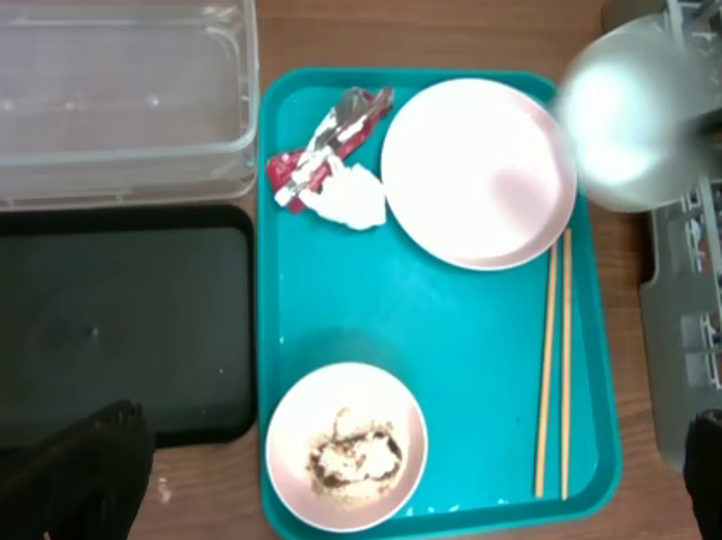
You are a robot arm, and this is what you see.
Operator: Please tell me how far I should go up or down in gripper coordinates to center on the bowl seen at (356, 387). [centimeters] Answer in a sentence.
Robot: Move the gripper 23.6 cm down.
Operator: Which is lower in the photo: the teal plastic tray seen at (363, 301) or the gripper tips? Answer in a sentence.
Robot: In the photo, the gripper tips appear lower than the teal plastic tray seen at (363, 301).
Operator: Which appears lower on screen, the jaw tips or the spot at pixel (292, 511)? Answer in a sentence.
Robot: In the image, the spot at pixel (292, 511) appears lower than the jaw tips.
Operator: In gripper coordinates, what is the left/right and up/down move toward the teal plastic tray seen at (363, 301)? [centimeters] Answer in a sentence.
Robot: Move 5.1 cm left and 19.9 cm down.
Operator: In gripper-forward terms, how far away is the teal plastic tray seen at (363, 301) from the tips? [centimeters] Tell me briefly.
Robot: 34.7 cm or so.
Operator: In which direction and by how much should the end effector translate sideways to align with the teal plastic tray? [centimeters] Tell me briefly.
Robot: 5.1 cm left.
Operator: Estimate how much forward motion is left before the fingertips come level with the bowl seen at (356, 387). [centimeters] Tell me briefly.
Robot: 27.8 cm ahead.
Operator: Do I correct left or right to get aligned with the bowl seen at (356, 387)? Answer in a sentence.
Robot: That's left.
